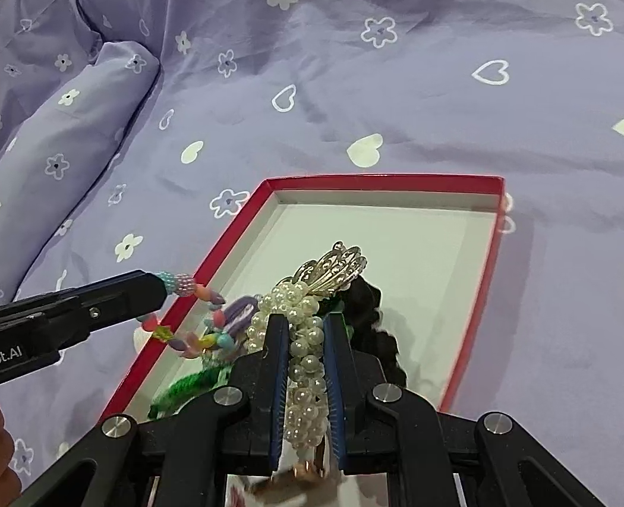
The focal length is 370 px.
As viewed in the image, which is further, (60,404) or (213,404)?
(60,404)

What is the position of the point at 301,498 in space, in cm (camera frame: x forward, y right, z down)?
(16.1, -0.4, 12.9)

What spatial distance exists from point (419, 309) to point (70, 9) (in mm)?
910

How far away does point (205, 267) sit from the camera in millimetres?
291

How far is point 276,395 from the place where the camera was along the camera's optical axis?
8.3cm

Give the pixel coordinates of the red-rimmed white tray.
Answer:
(473, 292)

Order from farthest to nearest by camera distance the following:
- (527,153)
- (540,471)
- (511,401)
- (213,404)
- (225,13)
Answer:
(225,13) → (527,153) → (511,401) → (213,404) → (540,471)

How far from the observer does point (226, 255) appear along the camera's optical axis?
304 millimetres

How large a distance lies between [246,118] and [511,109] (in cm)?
31.1

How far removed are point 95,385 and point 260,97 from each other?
0.381 meters

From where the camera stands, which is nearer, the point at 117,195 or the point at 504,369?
the point at 504,369

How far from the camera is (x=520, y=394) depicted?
0.496 ft

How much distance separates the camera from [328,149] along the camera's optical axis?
1.151 feet

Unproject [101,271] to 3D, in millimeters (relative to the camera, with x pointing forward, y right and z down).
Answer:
(388, -252, 25)

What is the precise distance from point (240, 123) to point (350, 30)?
0.589ft

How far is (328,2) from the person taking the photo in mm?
363

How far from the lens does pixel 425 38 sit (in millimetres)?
329

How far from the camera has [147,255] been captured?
0.365m
